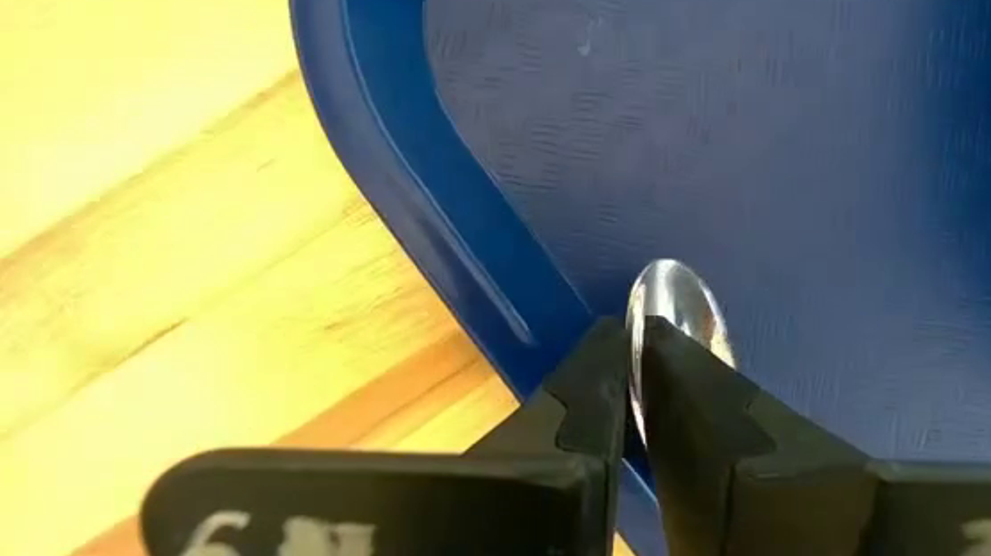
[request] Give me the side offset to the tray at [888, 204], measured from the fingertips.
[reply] Right by 2.6 inches
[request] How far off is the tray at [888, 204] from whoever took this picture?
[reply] 5.5 inches
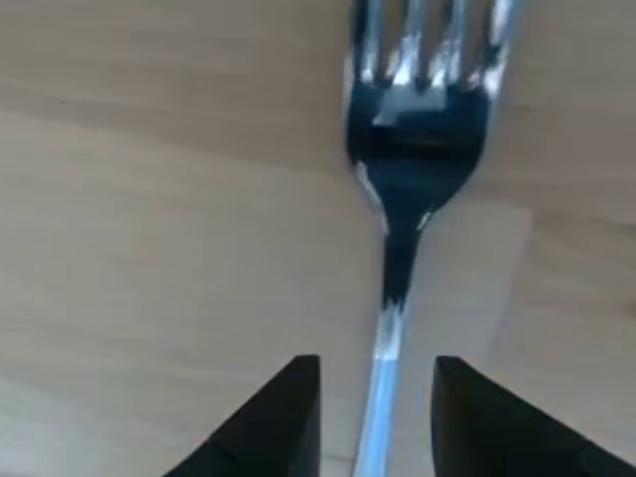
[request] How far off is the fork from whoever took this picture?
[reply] 4.3 inches
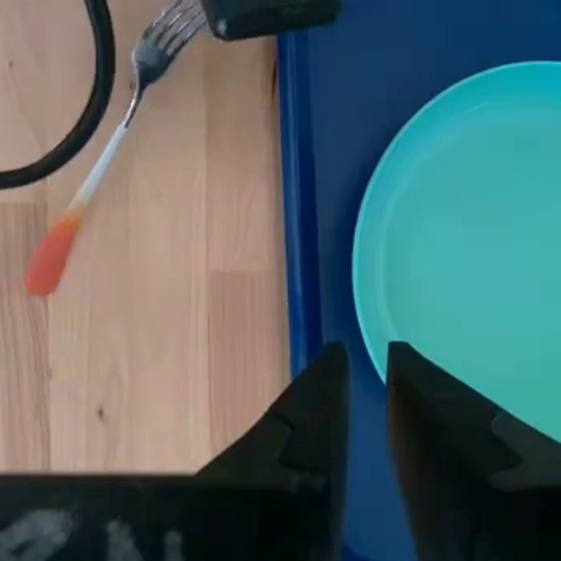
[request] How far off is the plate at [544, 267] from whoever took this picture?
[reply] 13.7 inches
